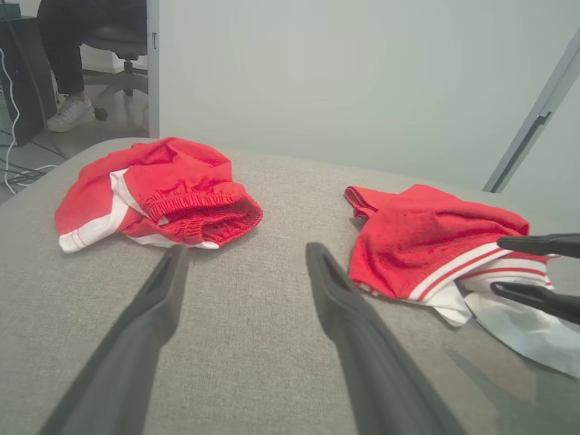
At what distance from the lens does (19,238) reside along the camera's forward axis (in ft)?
0.775

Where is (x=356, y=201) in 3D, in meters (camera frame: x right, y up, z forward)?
(0.082, 0.020, 0.392)

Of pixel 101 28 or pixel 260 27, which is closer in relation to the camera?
pixel 260 27

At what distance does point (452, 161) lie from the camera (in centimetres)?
88.9

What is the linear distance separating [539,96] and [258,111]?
704 mm

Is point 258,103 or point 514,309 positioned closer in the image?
point 514,309

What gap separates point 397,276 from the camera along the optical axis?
10.80 inches

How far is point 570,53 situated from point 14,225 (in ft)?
3.681

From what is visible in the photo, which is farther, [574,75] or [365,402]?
[574,75]

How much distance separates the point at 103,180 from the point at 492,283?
343mm

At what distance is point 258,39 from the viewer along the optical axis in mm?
699

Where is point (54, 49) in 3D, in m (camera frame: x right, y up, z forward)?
(-1.054, 0.763, 1.209)

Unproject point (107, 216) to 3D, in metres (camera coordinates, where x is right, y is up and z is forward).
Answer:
(-0.163, 0.001, 0.247)

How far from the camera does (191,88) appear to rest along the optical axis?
74.6cm

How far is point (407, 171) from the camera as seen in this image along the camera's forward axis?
2.946 feet

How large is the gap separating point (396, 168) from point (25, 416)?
910 millimetres

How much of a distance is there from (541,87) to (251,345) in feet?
3.156

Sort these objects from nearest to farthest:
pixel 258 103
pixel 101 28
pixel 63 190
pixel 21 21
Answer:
pixel 63 190
pixel 258 103
pixel 21 21
pixel 101 28

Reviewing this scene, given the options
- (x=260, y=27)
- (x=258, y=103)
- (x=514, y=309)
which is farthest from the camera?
(x=258, y=103)

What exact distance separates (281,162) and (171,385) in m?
0.381

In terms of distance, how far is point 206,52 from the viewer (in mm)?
706

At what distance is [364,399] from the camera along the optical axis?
6.3 cm

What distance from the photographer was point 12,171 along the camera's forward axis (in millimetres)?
938
